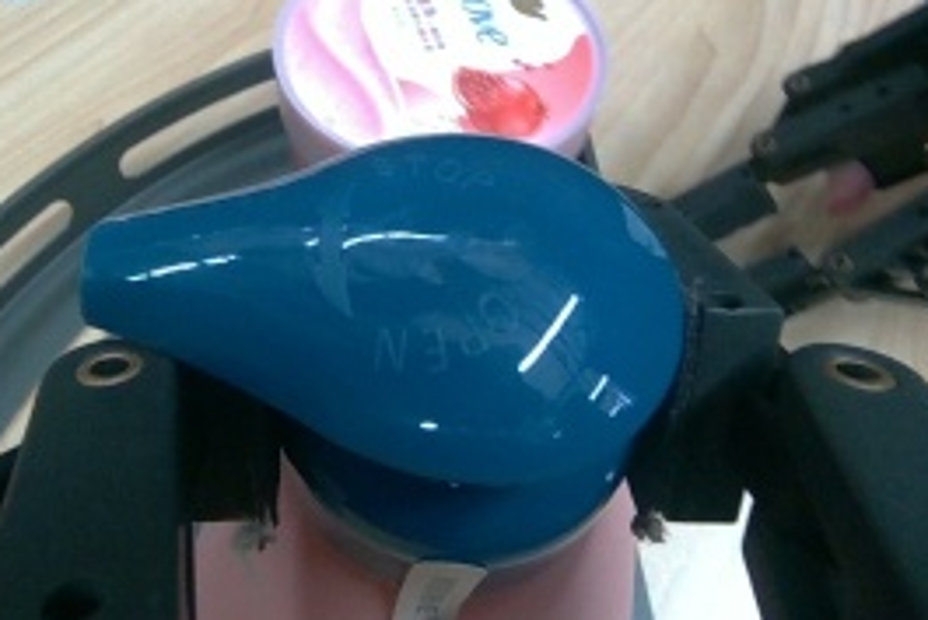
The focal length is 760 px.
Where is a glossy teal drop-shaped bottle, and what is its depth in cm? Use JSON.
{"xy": [425, 292], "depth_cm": 7.4}
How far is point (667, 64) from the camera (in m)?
0.318
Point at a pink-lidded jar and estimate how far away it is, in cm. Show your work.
Location: (435, 36)
Endpoints: (274, 53), (603, 44)
Apparent span = √((603 - 274)² + (53 - 44)²) = 329 px
Physical span ≈ 9.6 cm
Depth = focal length × physical span / apparent span = 760 × 9.6 / 329 = 22.2 cm
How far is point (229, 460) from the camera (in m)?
0.082
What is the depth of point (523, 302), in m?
0.073
